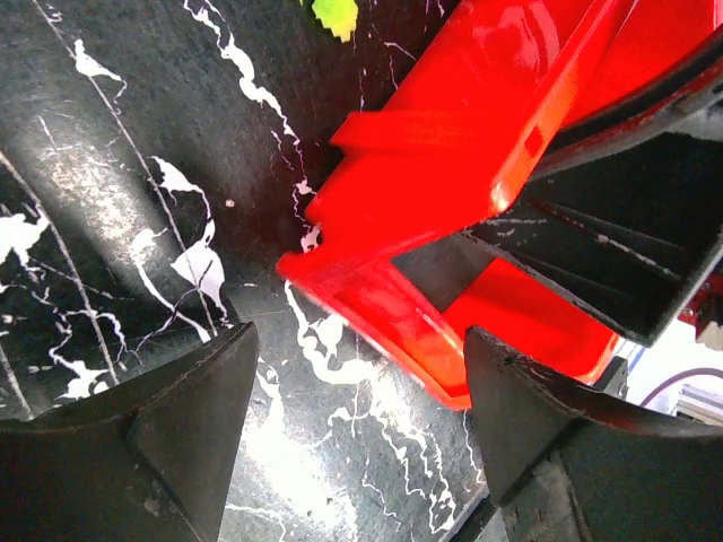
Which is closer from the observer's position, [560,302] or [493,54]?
[493,54]

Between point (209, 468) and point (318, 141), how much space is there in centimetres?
11.0

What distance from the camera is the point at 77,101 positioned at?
11.0 centimetres

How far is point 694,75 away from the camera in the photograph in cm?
12.7

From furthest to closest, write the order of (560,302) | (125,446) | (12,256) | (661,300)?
(560,302) → (661,300) → (12,256) → (125,446)

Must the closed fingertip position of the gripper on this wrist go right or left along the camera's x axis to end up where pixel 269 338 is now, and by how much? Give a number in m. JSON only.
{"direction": "left", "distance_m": 0.033}

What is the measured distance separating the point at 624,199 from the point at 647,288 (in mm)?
29

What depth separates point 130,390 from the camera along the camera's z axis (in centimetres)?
8.6

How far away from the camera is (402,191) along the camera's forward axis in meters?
0.125

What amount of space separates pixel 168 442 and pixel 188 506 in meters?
0.020

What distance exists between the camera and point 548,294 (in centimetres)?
20.8

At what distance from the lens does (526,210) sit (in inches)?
5.76

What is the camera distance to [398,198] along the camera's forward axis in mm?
126

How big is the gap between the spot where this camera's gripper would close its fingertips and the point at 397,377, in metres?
0.080

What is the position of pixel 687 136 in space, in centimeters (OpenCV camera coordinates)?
(8.2, -3.5, 11.0)

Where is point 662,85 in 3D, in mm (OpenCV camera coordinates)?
(92, -58, 133)

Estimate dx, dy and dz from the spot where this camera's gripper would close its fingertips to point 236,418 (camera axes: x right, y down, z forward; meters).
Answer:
(-0.034, 0.021, -0.025)

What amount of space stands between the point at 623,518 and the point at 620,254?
9.3 centimetres

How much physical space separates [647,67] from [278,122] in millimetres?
152

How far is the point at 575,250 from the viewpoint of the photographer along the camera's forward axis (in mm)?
143

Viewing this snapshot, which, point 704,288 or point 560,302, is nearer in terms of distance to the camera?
point 704,288

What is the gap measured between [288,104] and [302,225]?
0.137ft

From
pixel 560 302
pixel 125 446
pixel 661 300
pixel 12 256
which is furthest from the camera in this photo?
pixel 560 302

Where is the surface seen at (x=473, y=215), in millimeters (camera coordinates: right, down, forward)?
(27, -14, 106)

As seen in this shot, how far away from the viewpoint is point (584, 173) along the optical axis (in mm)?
131

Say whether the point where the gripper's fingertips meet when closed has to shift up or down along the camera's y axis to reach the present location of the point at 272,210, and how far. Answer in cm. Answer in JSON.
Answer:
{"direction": "up", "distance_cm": 4.2}

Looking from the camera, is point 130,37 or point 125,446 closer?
point 125,446
